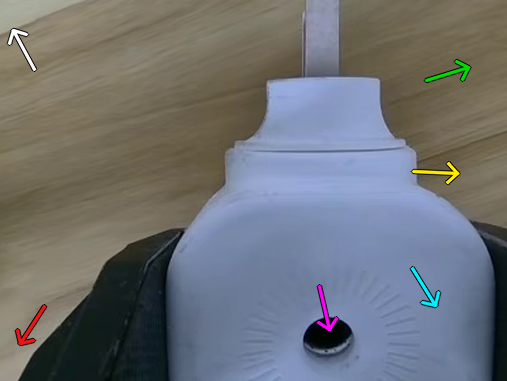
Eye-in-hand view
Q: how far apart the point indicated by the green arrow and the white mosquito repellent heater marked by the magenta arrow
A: 70 mm
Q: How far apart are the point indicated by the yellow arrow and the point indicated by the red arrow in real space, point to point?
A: 122 mm
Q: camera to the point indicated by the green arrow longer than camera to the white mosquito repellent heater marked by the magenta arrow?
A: yes
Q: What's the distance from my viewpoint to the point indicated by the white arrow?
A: 119 mm
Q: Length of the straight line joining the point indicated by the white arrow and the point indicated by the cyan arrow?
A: 111 mm
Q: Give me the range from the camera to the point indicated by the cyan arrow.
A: 80 mm
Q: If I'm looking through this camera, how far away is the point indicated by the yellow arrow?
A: 119 mm
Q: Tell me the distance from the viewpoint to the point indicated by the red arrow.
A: 135 mm
